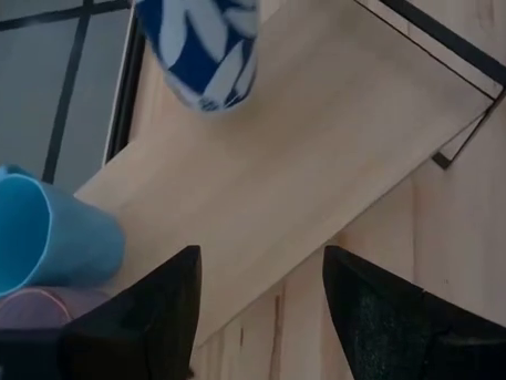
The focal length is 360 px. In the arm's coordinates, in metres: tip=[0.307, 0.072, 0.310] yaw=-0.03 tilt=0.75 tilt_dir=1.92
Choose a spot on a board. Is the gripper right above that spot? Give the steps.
Board: pixel (323, 166)
Spot straight below the gripper: (327, 303)
Gap right in the picture ≈ 0.006 m
Gap up in the picture ≈ 0.106 m
Picture right, in the arm's axes = (cos(yaw), sin(yaw)) = (cos(-0.03), sin(-0.03)) = (1.000, -0.030)
Picture up, in the arm's axes = (-sin(yaw), cos(yaw)) = (0.030, 1.000)
Move = gap right × picture right + gap up × picture up = 0.006 × (1.000, -0.030) + 0.106 × (0.030, 1.000) = (0.009, 0.106) m
New position = tip + move = (0.307, 0.072) + (0.009, 0.106) = (0.316, 0.178) m
Distance to move = √(0.009² + 0.106²) = 0.106 m
Lined up (within 0.02 m)? 0.106 ≥ 0.02, so no
